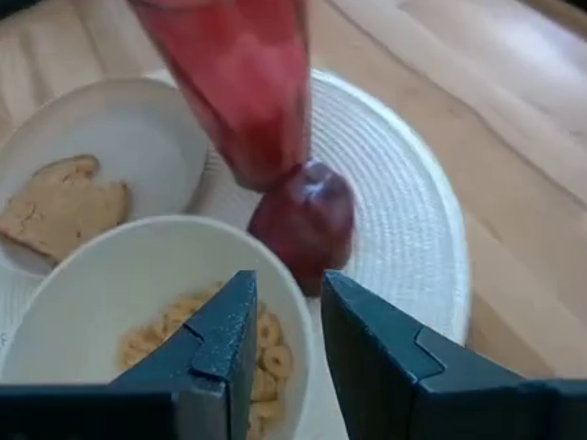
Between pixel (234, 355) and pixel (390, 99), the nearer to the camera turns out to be pixel (234, 355).
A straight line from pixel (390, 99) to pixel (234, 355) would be three hundred ten millimetres long.
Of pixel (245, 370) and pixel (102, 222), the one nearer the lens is pixel (245, 370).
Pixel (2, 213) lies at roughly three hundred twenty-one millimetres from the camera.
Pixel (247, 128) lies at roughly two hundred forty-two millimetres from the camera.
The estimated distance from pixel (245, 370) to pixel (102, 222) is two hundred sixty-four millimetres.
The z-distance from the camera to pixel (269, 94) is two hundred seventeen millimetres.
